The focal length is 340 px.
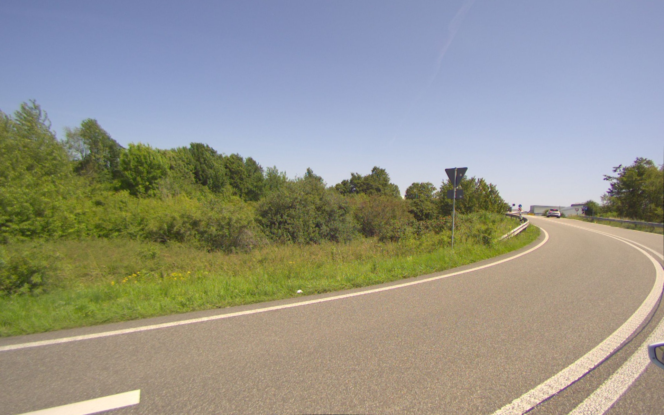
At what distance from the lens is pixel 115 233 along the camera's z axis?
65.9 feet

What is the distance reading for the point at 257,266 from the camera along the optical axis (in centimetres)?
892

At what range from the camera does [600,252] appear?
1261 centimetres

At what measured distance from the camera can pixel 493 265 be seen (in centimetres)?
962

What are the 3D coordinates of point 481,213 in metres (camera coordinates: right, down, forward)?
(13.52, 0.28, 31.24)

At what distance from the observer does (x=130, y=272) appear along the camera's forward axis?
8.47 m

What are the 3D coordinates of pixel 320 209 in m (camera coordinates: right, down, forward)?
(-0.93, -0.01, 23.07)

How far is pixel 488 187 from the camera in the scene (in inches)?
1509

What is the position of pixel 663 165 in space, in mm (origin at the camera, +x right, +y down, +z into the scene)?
(40445, -5255, 41914)

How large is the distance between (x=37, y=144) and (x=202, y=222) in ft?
50.7

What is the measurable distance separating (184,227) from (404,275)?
12.4m

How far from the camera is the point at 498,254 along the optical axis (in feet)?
38.6

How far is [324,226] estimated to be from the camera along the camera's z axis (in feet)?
71.2

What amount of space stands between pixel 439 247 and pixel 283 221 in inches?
442

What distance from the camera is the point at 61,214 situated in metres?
19.0

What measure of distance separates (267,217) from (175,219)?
516 cm

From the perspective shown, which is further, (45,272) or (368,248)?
(368,248)

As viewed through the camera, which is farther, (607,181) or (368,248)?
(607,181)

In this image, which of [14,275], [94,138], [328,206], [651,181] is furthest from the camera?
[94,138]

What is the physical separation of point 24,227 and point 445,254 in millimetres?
20087

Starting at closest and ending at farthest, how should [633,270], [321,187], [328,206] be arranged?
[633,270] < [328,206] < [321,187]

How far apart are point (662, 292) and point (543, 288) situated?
2.23m

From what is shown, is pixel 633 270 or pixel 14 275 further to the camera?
pixel 633 270
